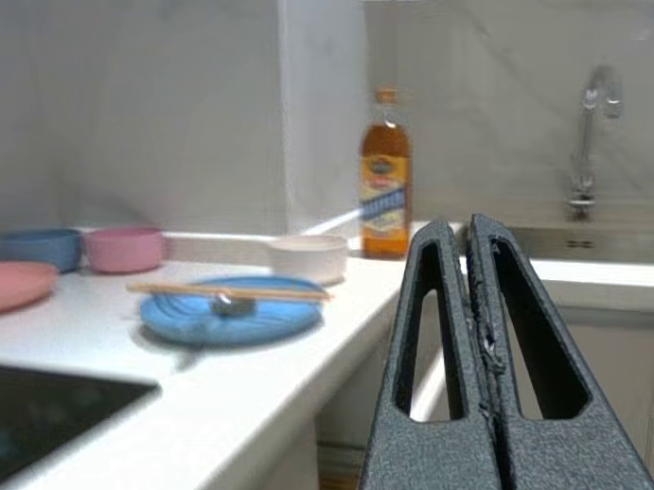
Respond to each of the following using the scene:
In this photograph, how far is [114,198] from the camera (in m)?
1.089

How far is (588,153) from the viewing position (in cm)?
132.9

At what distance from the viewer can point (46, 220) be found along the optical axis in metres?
1.107

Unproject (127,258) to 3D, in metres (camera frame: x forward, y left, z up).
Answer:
(0.986, 0.300, -0.023)

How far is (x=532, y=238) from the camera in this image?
1.234 meters

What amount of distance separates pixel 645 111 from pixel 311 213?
0.788m

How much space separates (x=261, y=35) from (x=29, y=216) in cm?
49.6

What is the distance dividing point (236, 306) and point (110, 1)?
1.824ft

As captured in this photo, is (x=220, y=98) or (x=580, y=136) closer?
(x=220, y=98)

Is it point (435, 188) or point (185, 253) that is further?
point (435, 188)

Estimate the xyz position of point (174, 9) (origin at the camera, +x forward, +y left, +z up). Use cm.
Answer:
(95.5, 21.7, 34.0)

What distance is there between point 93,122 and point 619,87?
103.8cm

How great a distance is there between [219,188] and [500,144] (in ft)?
2.364

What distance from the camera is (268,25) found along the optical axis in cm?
90.1

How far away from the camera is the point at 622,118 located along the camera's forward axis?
1296mm

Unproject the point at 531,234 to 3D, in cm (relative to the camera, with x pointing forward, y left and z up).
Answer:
(123.5, -42.1, 2.2)

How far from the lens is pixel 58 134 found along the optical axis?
3.609 ft

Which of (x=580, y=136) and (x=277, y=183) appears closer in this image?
(x=277, y=183)

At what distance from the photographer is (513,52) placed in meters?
1.362

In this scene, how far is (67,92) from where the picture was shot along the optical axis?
1.067 meters

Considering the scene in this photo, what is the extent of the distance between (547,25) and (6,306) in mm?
1152
